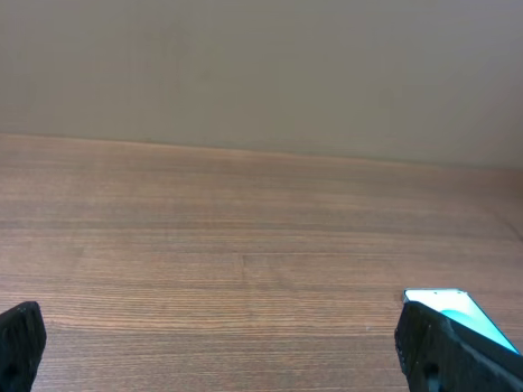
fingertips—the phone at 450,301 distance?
342 mm
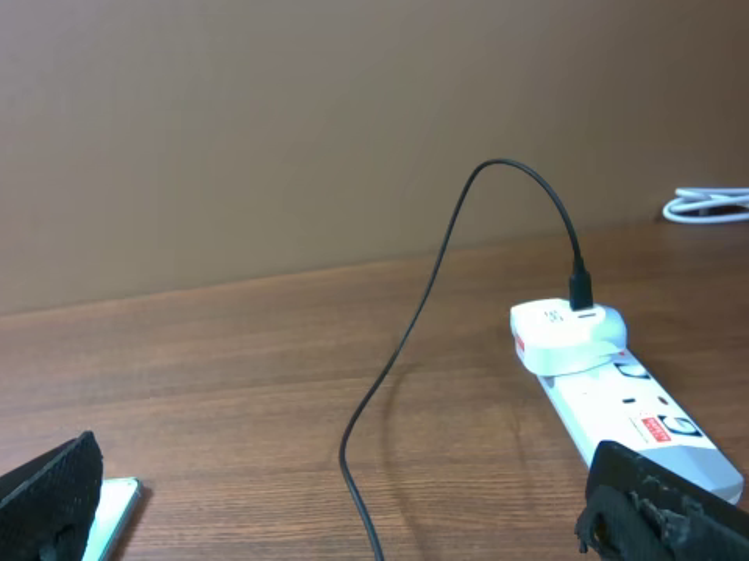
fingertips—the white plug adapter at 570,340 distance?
276 mm
